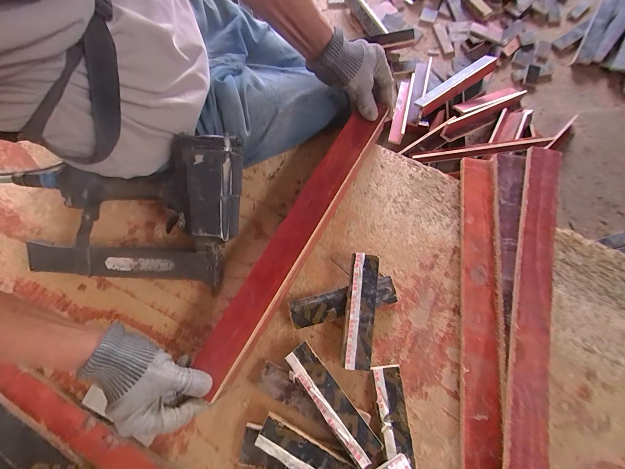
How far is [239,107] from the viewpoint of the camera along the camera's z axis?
0.414m

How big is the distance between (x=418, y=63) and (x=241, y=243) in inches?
49.25

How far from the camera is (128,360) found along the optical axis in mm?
291

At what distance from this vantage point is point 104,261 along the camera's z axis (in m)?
0.416

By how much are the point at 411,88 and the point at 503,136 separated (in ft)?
1.358

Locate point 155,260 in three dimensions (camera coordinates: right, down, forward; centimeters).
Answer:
(-23.7, 3.9, 41.2)

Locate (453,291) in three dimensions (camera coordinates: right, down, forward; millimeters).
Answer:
(221, 90, 427)

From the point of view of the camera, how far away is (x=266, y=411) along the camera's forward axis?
383mm

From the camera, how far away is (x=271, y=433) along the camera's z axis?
1.172 feet

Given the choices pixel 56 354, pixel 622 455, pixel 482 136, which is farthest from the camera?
pixel 482 136

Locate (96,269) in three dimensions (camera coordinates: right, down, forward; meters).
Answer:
(-0.329, 0.053, 0.414)

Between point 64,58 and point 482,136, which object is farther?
point 482,136

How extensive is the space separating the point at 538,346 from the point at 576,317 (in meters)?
0.104

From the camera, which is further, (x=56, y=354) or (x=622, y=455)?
(x=622, y=455)

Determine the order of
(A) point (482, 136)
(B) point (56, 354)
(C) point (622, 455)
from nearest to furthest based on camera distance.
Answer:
(B) point (56, 354) < (C) point (622, 455) < (A) point (482, 136)

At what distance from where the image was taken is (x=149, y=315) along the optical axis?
0.432 m

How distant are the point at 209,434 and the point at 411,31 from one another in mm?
1591

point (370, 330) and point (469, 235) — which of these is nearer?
point (370, 330)

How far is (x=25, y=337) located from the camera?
26.0cm

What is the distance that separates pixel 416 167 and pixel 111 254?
52.4cm

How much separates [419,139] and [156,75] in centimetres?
102.8

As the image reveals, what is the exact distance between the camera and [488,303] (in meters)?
0.407

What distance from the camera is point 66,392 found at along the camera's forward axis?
1.319 ft
